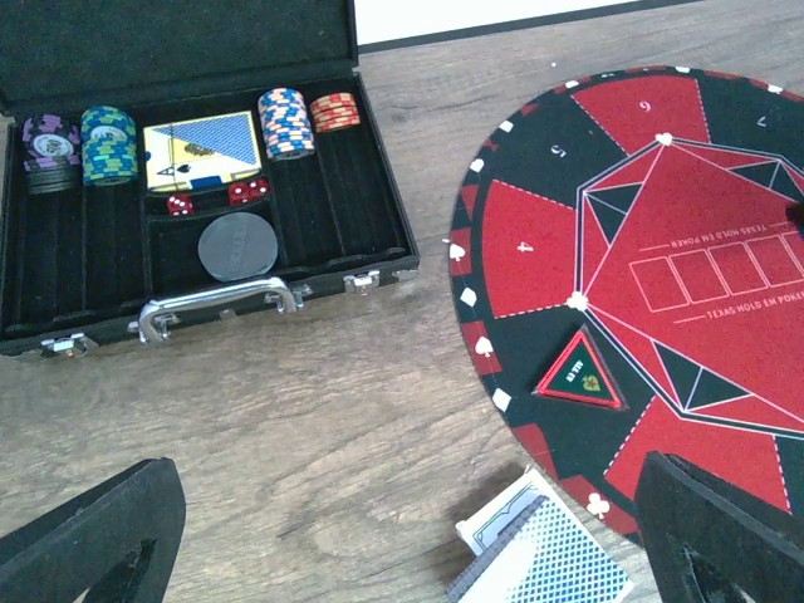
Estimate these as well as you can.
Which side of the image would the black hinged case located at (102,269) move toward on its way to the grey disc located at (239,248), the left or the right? Right.
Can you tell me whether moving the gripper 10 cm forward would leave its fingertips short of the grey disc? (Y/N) Y.
